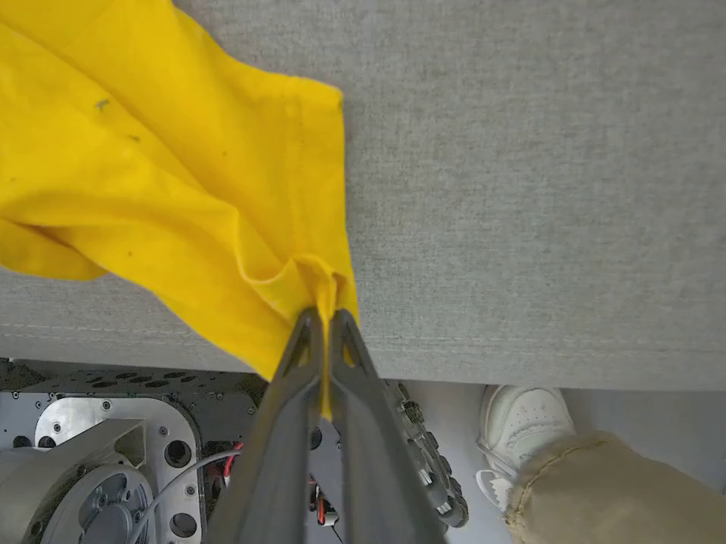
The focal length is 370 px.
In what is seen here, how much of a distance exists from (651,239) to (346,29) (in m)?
0.12

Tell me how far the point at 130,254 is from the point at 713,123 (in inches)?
7.29

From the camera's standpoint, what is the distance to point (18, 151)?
11.0 cm

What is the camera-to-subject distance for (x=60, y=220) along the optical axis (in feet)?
0.38

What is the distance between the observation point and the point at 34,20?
100mm

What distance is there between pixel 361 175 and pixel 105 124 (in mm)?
82

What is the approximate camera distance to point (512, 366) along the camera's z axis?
5.89 inches

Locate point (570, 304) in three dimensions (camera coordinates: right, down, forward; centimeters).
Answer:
(7.3, 1.2, 13.9)

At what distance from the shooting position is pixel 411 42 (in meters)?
0.10

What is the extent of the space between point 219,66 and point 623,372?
17.9 centimetres

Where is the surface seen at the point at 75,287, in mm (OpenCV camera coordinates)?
(-117, 6, 139)

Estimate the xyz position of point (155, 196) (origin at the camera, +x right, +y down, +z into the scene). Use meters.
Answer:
(-0.067, -0.024, 0.114)

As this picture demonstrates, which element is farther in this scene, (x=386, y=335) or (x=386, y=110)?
(x=386, y=335)

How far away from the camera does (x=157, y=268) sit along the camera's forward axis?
116mm

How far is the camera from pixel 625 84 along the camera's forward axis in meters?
0.11

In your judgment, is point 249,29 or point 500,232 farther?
point 500,232

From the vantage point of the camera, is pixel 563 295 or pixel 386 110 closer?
pixel 386 110

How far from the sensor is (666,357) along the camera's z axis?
0.15 meters

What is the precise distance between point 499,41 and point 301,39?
0.06m

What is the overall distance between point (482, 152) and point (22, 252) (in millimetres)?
156

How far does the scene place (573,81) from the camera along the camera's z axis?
11.0 cm
